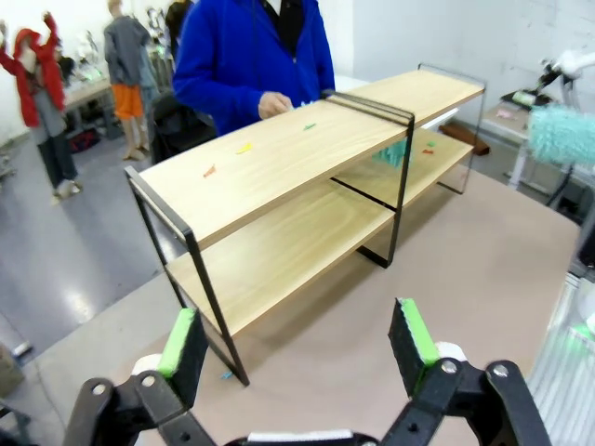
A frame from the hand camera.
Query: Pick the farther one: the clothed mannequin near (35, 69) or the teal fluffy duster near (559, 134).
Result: the clothed mannequin
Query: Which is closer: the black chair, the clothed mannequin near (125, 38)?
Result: the black chair
